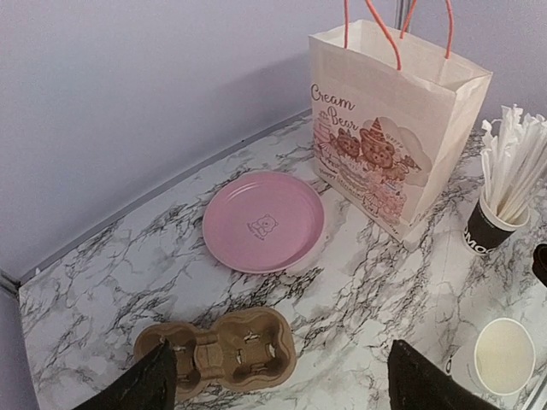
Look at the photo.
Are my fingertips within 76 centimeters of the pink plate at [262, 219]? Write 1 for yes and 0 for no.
1
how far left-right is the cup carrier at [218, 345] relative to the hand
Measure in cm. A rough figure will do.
For the cup carrier at [218, 345]: 8 centimeters left.
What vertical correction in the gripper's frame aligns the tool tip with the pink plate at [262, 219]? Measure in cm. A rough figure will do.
Shift 13 centimeters down.
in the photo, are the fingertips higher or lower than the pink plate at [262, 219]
The fingertips are lower in the photo.
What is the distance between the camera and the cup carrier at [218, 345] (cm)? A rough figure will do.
It's 33 centimeters away.
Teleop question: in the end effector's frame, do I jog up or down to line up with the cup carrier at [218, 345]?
The gripper should go down.
